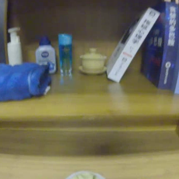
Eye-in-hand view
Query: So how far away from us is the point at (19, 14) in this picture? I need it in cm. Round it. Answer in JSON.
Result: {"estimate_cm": 49}
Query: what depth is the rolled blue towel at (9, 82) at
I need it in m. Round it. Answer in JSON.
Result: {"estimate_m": 0.30}
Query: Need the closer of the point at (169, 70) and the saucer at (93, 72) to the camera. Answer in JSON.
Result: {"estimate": "point at (169, 70)"}
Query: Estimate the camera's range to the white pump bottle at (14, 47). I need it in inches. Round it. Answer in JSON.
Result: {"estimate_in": 18}
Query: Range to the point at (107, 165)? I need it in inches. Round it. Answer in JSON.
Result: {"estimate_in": 11}
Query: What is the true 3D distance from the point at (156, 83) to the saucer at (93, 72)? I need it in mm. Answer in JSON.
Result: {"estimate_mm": 177}
